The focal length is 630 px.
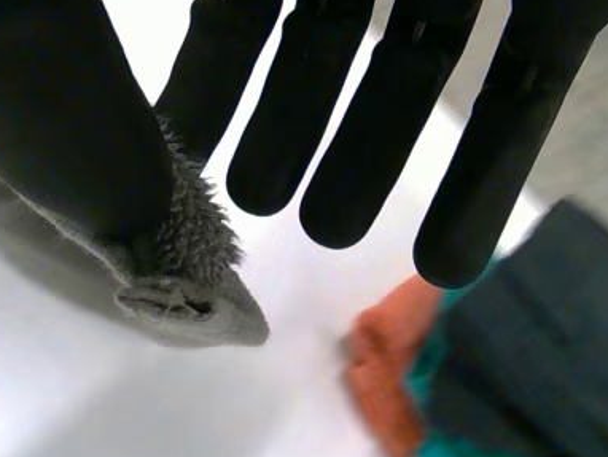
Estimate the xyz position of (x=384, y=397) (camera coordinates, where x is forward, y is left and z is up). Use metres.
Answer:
(0.412, -0.053, -0.111)

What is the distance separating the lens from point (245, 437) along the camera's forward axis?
363mm

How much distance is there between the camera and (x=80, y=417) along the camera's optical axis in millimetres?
315

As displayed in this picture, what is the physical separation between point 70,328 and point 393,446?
222mm

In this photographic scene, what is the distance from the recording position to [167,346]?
361 mm

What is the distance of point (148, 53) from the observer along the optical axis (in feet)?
1.665

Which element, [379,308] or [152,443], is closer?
[152,443]

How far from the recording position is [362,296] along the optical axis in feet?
1.538

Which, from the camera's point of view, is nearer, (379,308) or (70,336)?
(70,336)

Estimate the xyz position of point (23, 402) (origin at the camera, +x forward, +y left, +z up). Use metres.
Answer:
(0.303, 0.142, -0.088)

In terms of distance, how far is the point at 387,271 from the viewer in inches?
19.56

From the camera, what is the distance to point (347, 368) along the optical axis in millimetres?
426

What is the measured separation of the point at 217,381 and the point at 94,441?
81 millimetres

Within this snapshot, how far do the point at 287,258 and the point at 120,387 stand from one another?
6.13 inches

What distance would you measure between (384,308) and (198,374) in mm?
144

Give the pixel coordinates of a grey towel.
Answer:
[183, 292]

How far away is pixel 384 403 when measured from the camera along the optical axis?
1.352 feet
